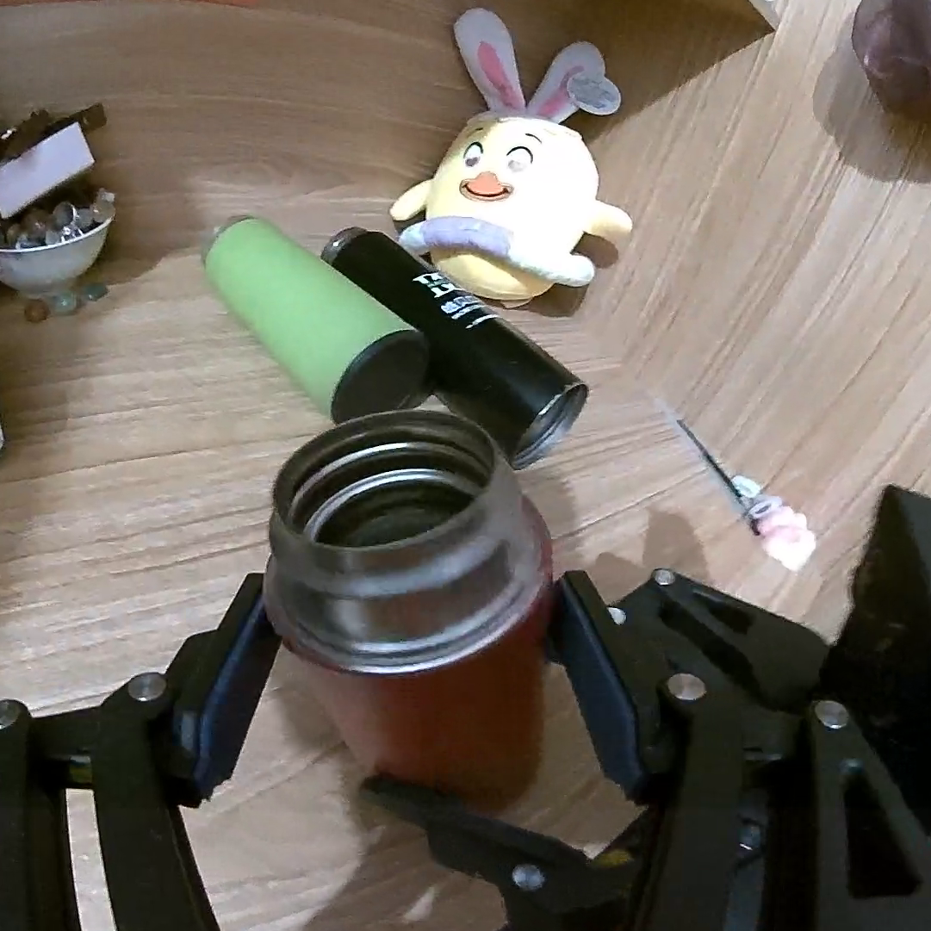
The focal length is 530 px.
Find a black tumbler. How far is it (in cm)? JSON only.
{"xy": [489, 371], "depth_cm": 28.9}
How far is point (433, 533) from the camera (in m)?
0.085
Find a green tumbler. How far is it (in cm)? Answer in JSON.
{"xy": [350, 351], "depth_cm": 25.2}
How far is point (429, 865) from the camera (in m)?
0.141
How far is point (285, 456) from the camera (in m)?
0.266
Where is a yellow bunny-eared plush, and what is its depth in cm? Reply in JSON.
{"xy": [523, 173], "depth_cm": 38.7}
